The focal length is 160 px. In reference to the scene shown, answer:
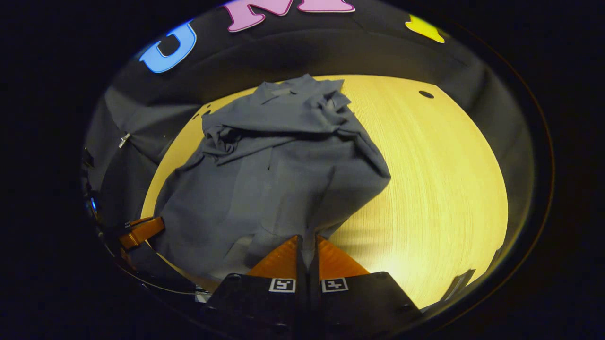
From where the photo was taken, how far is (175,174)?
30.2 centimetres

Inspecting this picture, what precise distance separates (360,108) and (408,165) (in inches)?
7.66

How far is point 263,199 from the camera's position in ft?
0.726

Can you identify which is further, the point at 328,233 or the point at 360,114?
the point at 360,114

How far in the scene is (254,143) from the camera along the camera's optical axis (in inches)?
11.47

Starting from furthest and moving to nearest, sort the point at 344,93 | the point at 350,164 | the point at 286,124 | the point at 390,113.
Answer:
the point at 344,93 > the point at 390,113 > the point at 286,124 > the point at 350,164

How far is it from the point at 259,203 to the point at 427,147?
321 millimetres

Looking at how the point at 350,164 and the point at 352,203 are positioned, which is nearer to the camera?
the point at 352,203

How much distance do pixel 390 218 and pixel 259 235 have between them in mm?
179

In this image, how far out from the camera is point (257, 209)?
21.2 centimetres

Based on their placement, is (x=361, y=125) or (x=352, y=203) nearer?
(x=352, y=203)

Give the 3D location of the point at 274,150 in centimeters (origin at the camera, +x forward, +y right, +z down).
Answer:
(27.7, -5.4, -4.9)

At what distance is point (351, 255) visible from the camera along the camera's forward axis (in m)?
0.159

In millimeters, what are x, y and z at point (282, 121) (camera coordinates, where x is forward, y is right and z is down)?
(251, -37, -104)

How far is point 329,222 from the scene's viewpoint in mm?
176

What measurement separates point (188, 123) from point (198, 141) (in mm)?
322

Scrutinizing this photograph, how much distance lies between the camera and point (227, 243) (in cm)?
18.7

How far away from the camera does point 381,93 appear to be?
33.0cm

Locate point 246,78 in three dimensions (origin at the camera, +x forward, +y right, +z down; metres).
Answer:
(0.460, -0.228, -0.432)

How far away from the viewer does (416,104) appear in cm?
27.8

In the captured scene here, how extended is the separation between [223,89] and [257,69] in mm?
216

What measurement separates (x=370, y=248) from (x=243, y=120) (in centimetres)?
32.5

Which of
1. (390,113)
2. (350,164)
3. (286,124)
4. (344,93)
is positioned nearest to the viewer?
(350,164)
